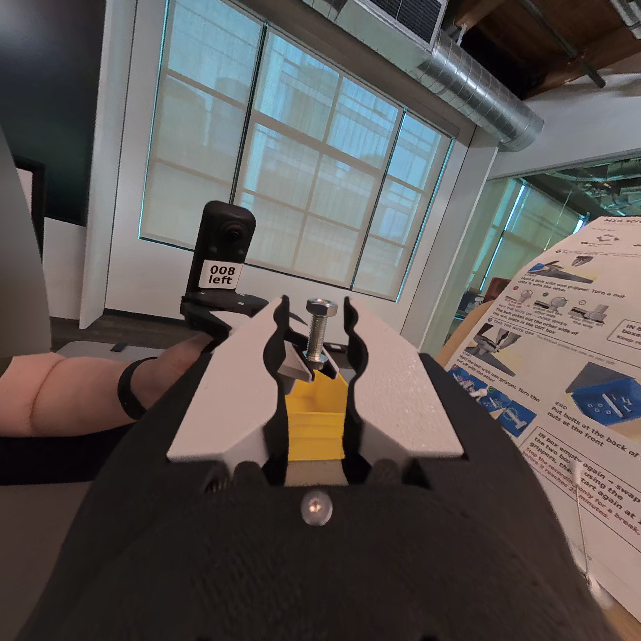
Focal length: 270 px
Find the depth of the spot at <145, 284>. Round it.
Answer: 254 cm
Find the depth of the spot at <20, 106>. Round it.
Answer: 95 cm
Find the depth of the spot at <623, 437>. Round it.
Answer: 25 cm
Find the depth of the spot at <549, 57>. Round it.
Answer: 257 cm
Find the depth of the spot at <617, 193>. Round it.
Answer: 313 cm
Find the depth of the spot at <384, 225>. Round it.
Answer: 327 cm
